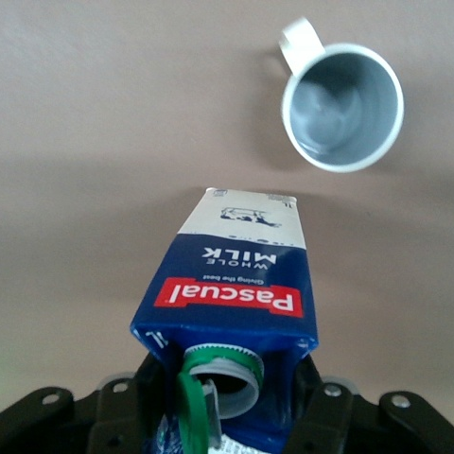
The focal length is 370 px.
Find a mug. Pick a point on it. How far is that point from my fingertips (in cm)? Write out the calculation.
Where the fingertips would meet: pixel (231, 369), depth ≈ 16.4 cm
Mug: pixel (344, 107), depth ≈ 33.4 cm
Forward = object depth - fingertip depth = 33.4 - 16.4 = 17.0 cm
Right of the fingertips ≈ 9.3 cm
Down from the fingertips ≈ -17.5 cm
Distance = √(forward² + right² + down²) = √(17.0² + 9.3² + (-17.5)²) = 26.1 cm
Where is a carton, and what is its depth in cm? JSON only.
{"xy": [232, 304], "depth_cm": 14.0}
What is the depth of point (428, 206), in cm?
36.6
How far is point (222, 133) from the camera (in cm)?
34.9
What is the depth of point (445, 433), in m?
0.095
